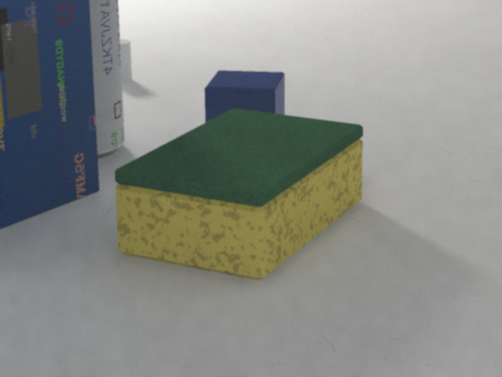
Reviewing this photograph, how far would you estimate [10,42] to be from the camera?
0.550m

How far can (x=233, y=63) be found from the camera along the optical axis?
870mm

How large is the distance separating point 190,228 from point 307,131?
0.091 meters

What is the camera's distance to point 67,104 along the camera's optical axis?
585mm

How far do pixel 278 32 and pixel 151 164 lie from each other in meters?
0.451

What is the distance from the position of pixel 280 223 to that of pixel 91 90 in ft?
0.446

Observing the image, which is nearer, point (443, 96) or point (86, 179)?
point (86, 179)

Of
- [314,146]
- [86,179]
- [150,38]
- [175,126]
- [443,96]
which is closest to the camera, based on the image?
[314,146]

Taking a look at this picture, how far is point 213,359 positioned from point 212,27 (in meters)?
0.572

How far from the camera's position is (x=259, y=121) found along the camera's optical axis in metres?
0.593

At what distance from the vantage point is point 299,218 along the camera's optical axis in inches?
20.90

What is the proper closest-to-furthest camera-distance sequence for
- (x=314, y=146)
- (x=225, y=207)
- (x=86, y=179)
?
(x=225, y=207) < (x=314, y=146) < (x=86, y=179)

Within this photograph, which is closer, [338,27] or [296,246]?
[296,246]

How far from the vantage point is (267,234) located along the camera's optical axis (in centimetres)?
50.4

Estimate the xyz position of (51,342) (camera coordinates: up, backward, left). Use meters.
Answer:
(-0.057, -0.457, 0.074)

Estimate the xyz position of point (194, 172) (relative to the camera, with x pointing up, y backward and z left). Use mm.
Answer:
(7, -521, 24)

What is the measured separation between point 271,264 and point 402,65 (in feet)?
1.241

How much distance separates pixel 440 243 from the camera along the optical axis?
0.545 metres

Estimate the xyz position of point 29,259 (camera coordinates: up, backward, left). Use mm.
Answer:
(-31, -533, 95)

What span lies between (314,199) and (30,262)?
0.411 ft

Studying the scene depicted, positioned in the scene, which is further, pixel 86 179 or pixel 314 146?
pixel 86 179

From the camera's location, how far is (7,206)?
22.33 inches

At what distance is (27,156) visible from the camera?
57.1cm
